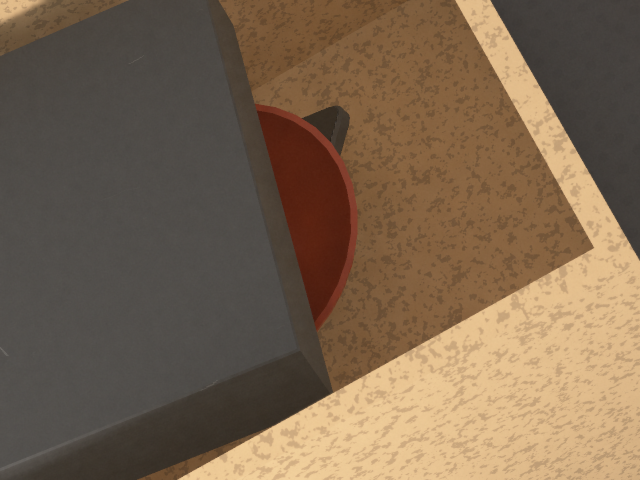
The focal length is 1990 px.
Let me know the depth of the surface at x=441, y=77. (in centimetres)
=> 99.5
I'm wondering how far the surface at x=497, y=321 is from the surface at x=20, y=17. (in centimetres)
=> 32.2
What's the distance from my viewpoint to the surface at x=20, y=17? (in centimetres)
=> 91.2
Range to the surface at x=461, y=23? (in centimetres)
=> 100.3
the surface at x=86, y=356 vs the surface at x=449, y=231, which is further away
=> surface at x=449, y=231
